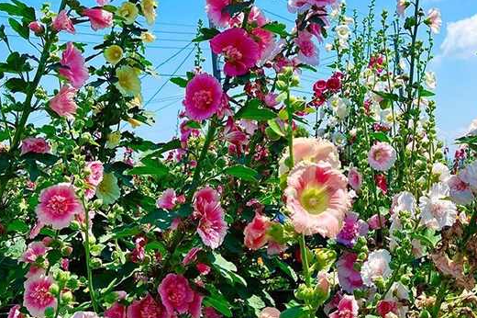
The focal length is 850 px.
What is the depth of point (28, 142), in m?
1.585
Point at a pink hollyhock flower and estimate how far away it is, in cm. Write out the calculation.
Location: (316, 199)
Opposite edges: (308, 163), (326, 236)
Apparent size = √((326 - 308)² + (236 - 163)²) = 75 px
Physical size ≈ 9.2 cm
Depth = focal length · physical size / apparent size = 850 · 9.2 / 75 = 104.3 cm
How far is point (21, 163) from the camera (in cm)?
156.9
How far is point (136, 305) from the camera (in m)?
1.332
